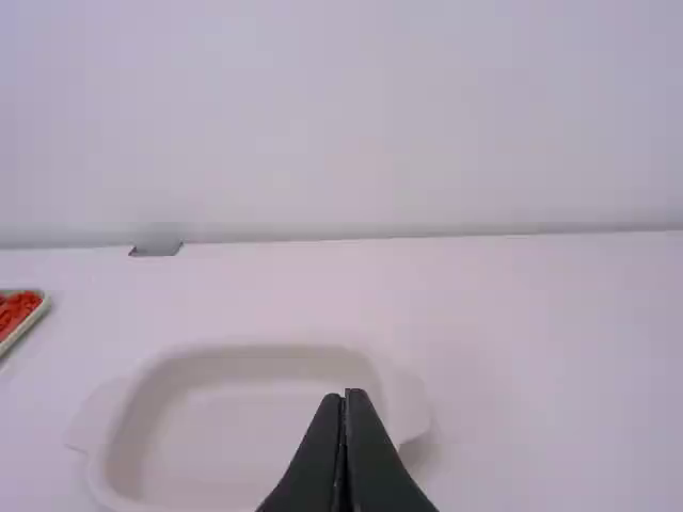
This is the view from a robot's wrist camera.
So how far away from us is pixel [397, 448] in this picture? It's 27cm away.
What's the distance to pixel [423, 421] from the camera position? It's about 28cm away.
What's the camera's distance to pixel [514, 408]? 33cm from the camera.
